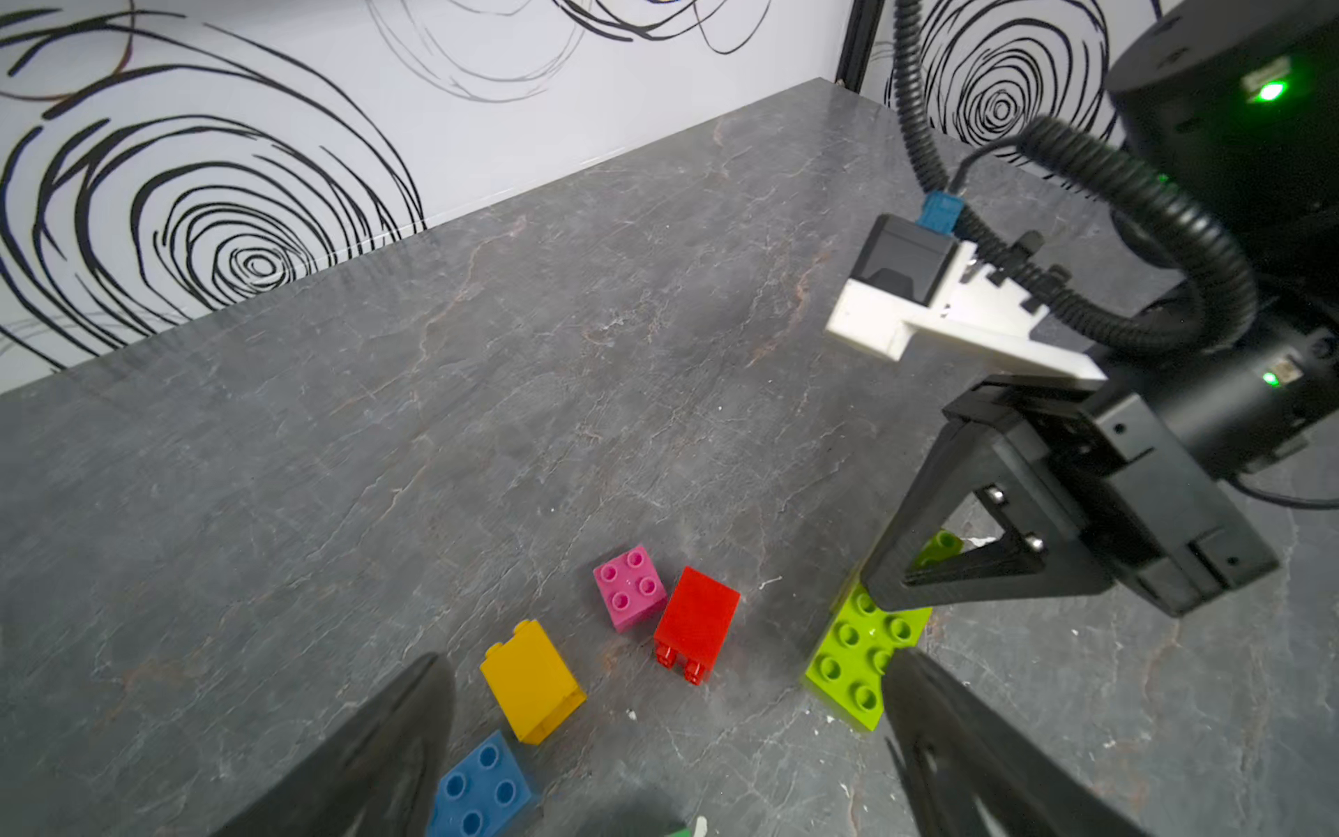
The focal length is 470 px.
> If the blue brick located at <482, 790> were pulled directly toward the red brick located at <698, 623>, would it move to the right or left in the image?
right
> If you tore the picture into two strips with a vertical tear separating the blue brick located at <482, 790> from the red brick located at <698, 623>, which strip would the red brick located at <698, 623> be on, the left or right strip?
right
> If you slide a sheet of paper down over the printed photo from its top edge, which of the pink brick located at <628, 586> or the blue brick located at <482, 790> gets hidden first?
the pink brick
